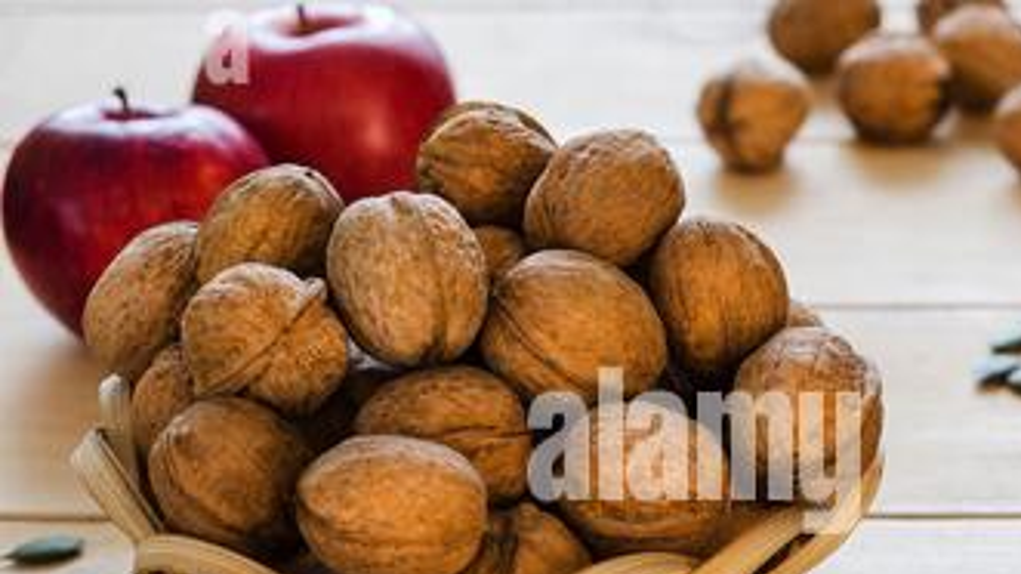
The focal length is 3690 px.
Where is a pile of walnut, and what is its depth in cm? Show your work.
Position in the image: (451, 356)
Edges: (112, 368), (846, 344)
Apparent size = √((846 − 112)² + (368 − 344)²) = 734 px
True size ≈ 15.7 cm
Depth = focal length × true size / apparent size = 3690 × 15.7 / 734 = 78.9 cm
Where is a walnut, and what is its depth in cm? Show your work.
Position in the image: (393, 513)
Edges: (297, 504), (485, 519)
Apparent size = √((485 − 297)² + (519 − 504)²) = 189 px
True size ≈ 3.9 cm
Depth = focal length × true size / apparent size = 3690 × 3.9 / 189 = 76.1 cm
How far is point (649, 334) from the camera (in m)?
0.798
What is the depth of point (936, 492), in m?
0.920
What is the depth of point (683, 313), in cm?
80.9
